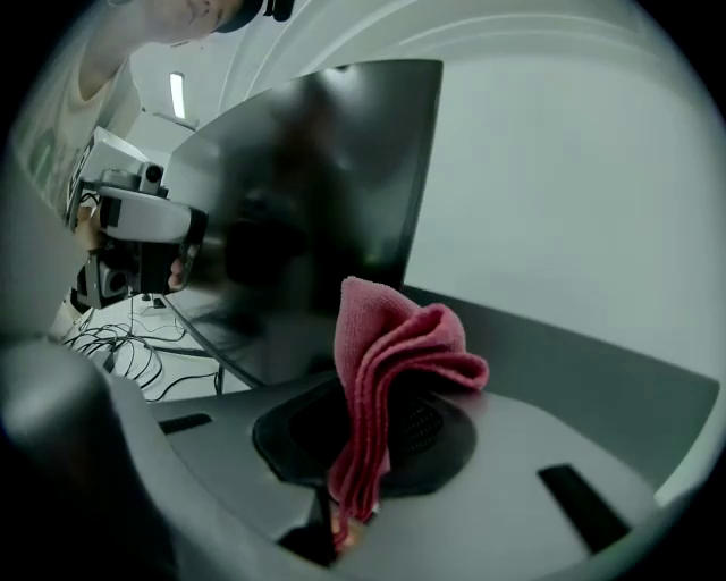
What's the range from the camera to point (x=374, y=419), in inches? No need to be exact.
3 inches.
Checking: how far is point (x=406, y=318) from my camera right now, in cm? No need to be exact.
10 centimeters.
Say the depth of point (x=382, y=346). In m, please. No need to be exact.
0.09 meters.
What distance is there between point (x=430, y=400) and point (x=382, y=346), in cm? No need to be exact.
4 centimeters.
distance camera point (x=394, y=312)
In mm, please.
95 millimeters.
